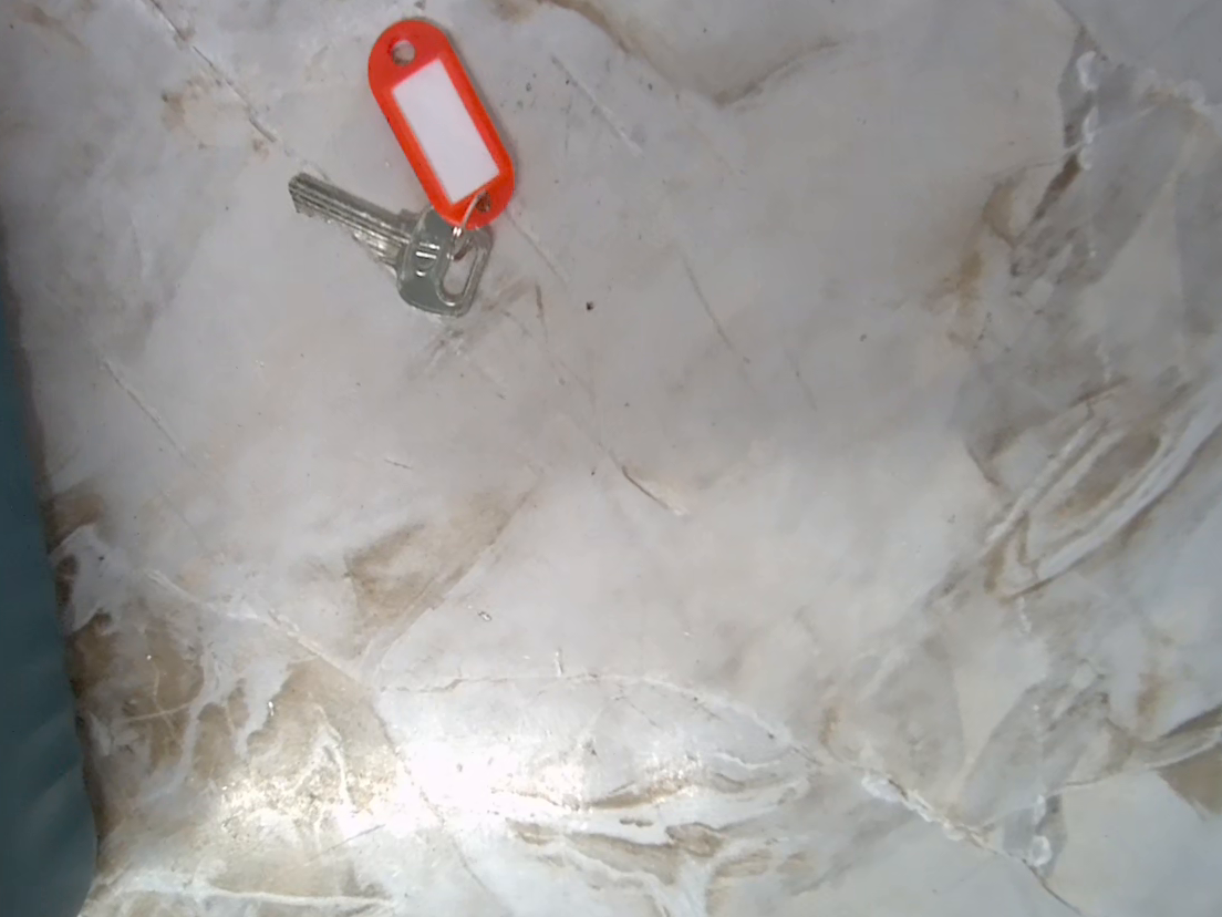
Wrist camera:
Tell me the width of the red-tagged key at (427, 99) in the real world. Roughly is fine. -> 2cm
What's the camera depth reading for the red-tagged key at (427, 99)? Roughly is fine. -> 18cm
